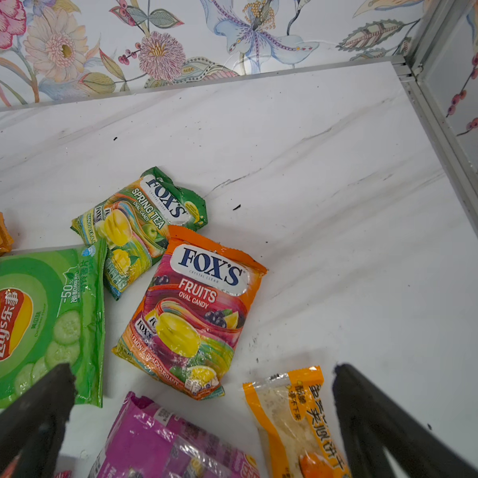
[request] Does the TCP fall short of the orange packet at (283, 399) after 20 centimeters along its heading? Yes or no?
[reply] no
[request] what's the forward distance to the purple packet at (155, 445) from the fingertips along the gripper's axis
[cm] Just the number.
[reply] 5.5
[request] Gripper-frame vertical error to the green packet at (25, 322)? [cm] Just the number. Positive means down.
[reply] 14.9
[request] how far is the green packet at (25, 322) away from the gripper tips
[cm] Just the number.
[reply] 31.4
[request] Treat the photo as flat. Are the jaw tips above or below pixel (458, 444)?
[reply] above
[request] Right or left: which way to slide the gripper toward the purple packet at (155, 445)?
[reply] left
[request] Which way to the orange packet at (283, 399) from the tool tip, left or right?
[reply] right
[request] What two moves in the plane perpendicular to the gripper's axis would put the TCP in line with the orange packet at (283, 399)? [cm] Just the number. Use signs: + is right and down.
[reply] (7.5, 15.5)
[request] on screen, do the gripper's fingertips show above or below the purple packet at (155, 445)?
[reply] above
